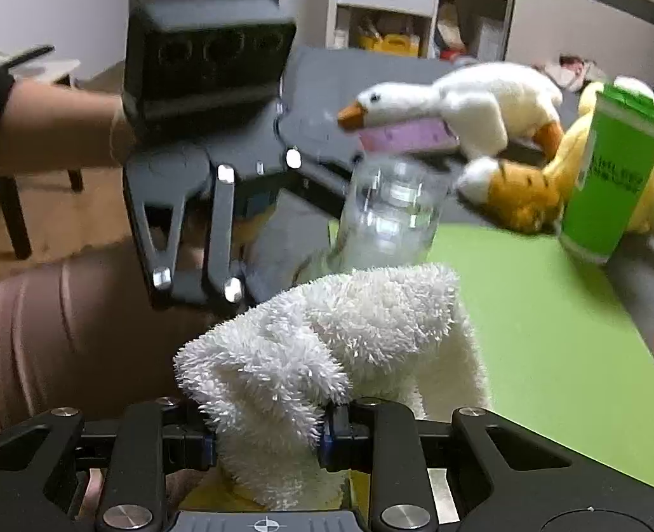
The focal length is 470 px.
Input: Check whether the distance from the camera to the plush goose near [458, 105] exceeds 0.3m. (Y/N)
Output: Y
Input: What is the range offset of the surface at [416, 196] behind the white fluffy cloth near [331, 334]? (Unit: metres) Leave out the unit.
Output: 0.056
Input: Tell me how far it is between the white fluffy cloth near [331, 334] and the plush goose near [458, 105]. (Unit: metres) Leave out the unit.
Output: 0.529
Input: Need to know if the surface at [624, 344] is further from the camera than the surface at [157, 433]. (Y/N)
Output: Y
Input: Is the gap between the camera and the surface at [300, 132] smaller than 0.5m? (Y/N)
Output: Y
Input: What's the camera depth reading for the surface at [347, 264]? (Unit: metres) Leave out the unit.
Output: 0.174
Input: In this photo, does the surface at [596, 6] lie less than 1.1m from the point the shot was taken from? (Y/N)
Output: N
